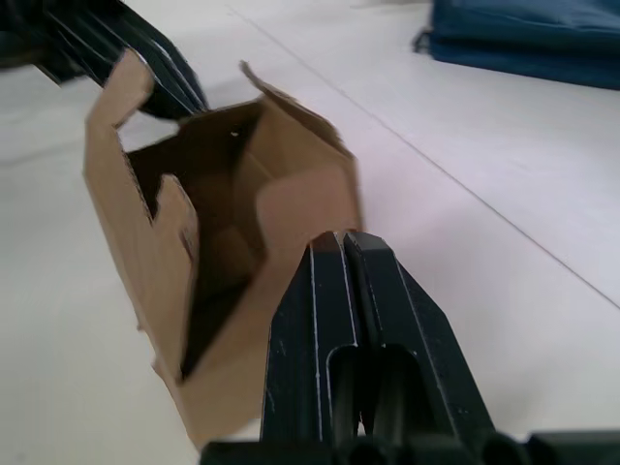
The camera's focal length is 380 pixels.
distance between point (306, 120) and point (447, 173) (meters) ... 0.160
point (531, 426) z-depth (meters) ... 0.148
distance from point (575, 424) to point (159, 223) (meters) ... 0.172
less depth (point (587, 276) vs point (447, 173)) ... point (587, 276)
range to point (159, 223) (meters) ... 0.101
point (575, 424) depth (meters) ... 0.148
measured distance point (587, 276) to point (531, 426) (meters) ... 0.098
point (306, 120) depth estimate (meters) ... 0.139
